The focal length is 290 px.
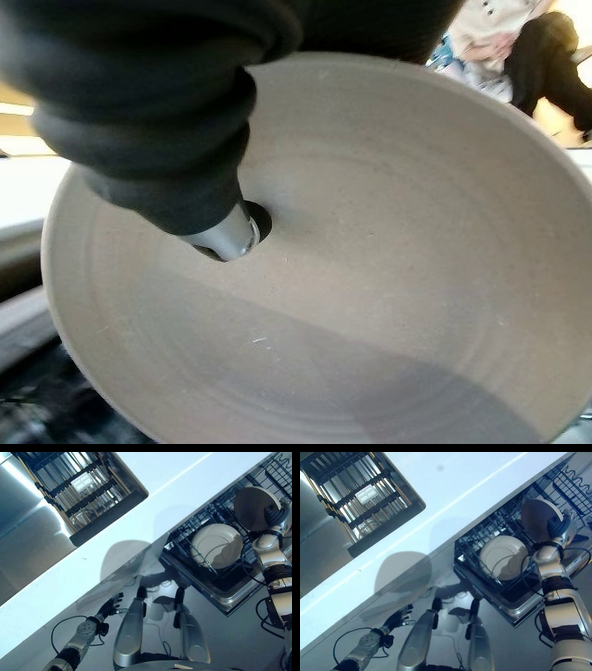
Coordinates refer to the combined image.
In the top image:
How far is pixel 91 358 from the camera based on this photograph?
137 millimetres

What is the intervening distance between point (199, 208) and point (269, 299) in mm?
91

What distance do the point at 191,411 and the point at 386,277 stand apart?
0.124 metres

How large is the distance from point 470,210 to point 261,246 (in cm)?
8.8

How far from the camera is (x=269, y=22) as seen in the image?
0.160ft

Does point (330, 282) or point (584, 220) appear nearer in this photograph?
point (584, 220)

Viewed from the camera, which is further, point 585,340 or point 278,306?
point 278,306

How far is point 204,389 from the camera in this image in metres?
0.161

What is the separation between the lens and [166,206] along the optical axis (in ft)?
0.217

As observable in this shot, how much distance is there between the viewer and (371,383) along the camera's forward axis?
150 mm

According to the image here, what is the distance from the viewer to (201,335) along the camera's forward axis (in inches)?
6.25

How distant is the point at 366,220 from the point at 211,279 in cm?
8.1

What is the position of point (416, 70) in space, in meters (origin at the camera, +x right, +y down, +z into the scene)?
(0.035, -0.043, 0.076)

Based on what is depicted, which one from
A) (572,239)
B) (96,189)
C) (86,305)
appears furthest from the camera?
(86,305)

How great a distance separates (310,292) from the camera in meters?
0.145

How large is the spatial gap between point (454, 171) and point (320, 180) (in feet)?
0.157

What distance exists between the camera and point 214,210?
75 millimetres

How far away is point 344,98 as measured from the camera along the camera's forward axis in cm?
8.9

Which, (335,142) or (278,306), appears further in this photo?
(278,306)

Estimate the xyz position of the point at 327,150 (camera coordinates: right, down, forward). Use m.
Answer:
(0.017, -0.033, 0.111)

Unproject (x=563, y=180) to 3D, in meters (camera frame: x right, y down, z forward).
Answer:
(0.081, -0.016, 0.084)

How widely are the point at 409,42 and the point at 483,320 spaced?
0.114 metres

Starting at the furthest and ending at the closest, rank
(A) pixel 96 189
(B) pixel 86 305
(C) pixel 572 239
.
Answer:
(B) pixel 86 305 → (C) pixel 572 239 → (A) pixel 96 189
